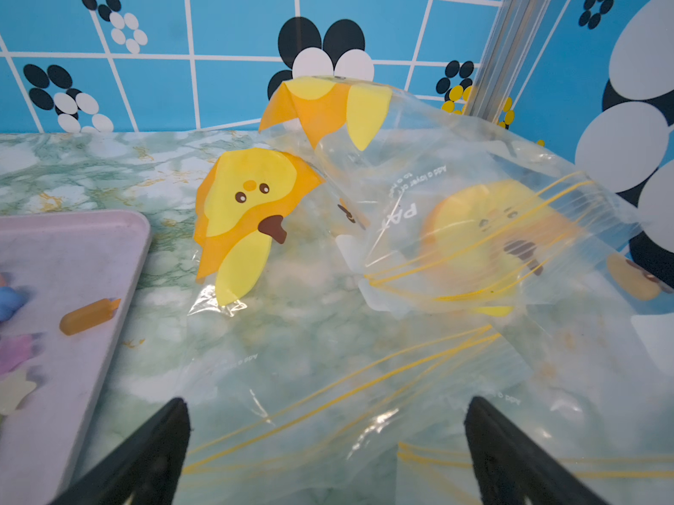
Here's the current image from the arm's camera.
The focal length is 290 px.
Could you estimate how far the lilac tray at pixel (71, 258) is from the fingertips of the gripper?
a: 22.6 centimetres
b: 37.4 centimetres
a
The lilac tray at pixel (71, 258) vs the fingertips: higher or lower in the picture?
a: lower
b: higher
b
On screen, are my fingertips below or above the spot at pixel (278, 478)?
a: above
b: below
a
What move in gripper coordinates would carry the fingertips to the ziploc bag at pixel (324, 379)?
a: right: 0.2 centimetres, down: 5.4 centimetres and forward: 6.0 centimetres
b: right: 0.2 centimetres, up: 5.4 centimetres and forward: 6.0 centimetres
a
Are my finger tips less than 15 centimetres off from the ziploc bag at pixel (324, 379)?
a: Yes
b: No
a
